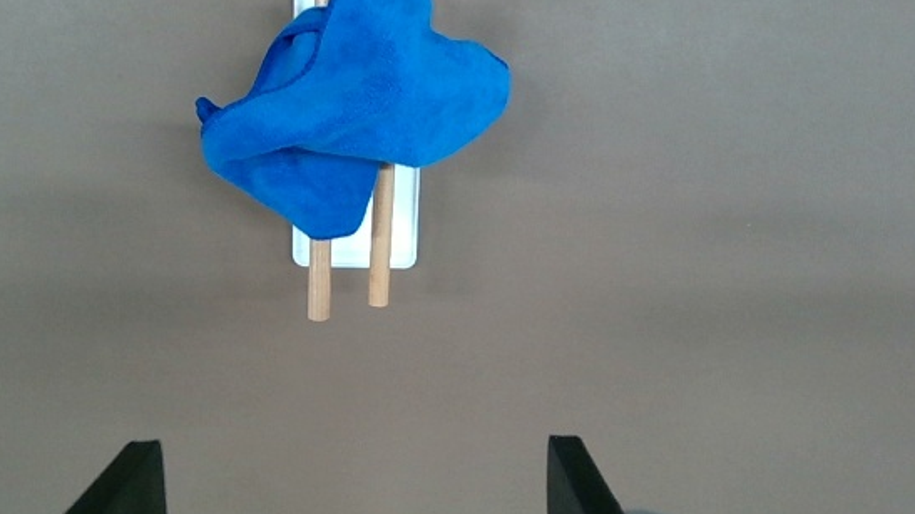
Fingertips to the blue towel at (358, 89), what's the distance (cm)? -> 23.3 centimetres
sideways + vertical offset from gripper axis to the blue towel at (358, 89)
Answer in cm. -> 1.3 centimetres left, then 10.8 centimetres up
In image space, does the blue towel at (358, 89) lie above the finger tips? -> yes
